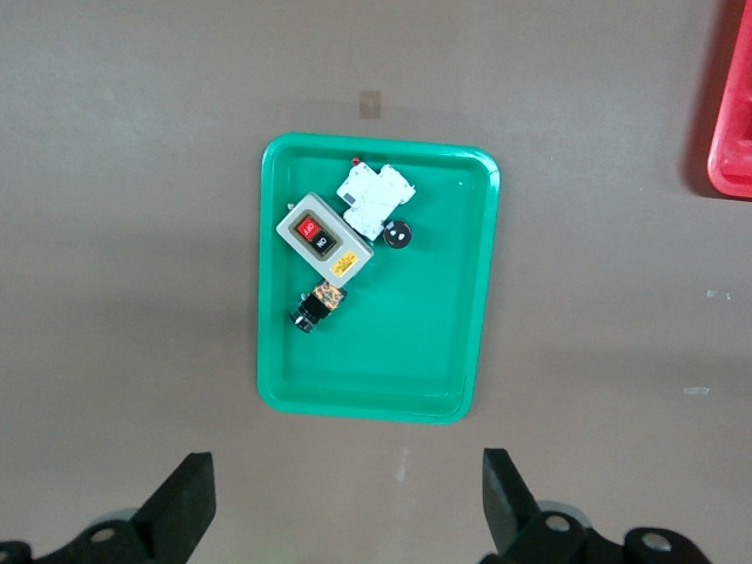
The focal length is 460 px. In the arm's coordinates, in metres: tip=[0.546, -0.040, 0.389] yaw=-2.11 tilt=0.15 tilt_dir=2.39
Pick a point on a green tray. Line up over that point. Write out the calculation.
Green tray: pixel (447, 340)
Spot straight below the gripper: (381, 262)
Error right in the picture ≈ 0.081 m
Error up in the picture ≈ -0.100 m
Picture right, in the arm's axes = (cos(yaw), sin(yaw)) = (cos(-2.11), sin(-2.11)) = (-0.513, -0.858)
Picture up, in the arm's axes = (-sin(yaw), cos(yaw)) = (0.858, -0.513)
Move = error right × picture right + error up × picture up = 0.081 × (-0.513, -0.858) + (-0.100) × (0.858, -0.513) = (-0.127, -0.018) m
Target = tip + move = (0.546, -0.040) + (-0.127, -0.018) = (0.419, -0.058) m
Distance to move = √((-0.127)² + (-0.018)²) = 0.128 m
Lined up before moving (within 0.02 m)? 0.128 ≥ 0.02, so no
